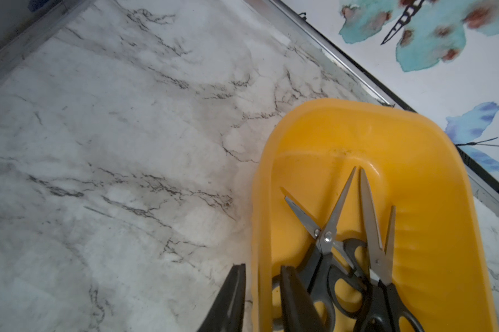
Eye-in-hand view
The gap between the jaw tips and the scissors seen at <319, 269> is about eight centimetres.
